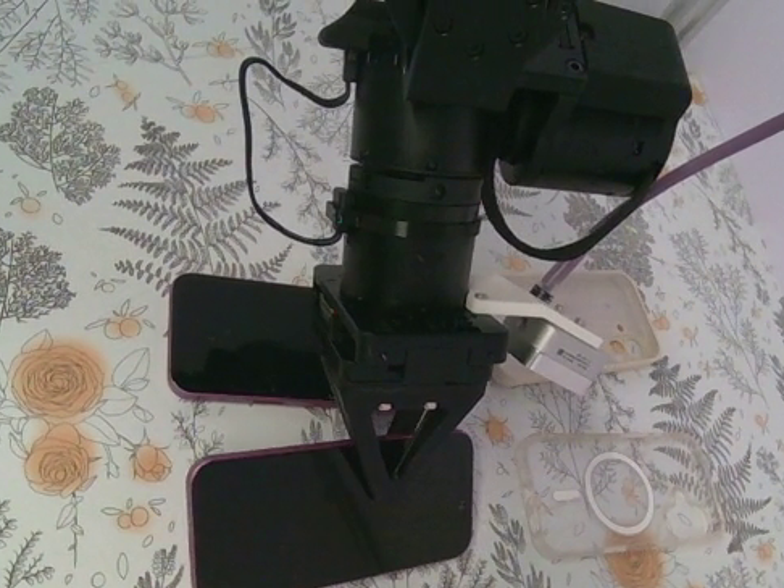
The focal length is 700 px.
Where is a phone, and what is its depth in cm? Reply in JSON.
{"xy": [294, 533], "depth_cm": 34.2}
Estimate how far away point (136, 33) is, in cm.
42.1
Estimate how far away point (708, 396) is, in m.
0.525
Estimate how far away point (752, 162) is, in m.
0.658
